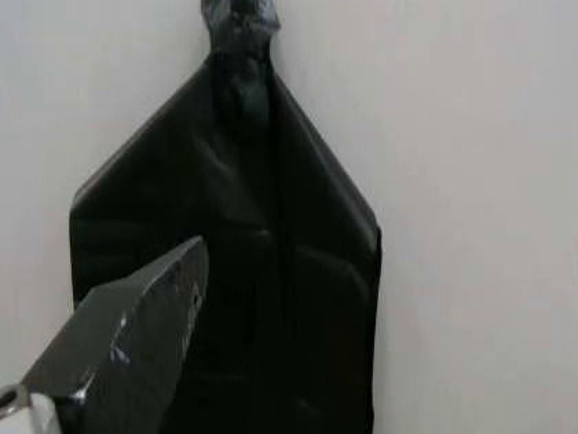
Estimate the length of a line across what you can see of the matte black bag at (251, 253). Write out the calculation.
Real size: about 28.9 cm
Edges: (72, 253), (380, 253)
Apparent size = 380 - 72 = 308 px
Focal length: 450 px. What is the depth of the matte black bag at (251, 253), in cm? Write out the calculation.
Distance from the camera = focal length * real size / apparent size = 450 * 28.9 / 308 = 42.2 cm
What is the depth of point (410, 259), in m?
0.445
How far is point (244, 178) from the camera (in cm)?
42.4
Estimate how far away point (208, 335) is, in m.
0.445
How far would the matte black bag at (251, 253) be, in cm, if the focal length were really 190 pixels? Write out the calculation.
Distance from the camera = focal length * real size / apparent size = 190 * 28.9 / 308 = 17.8 cm
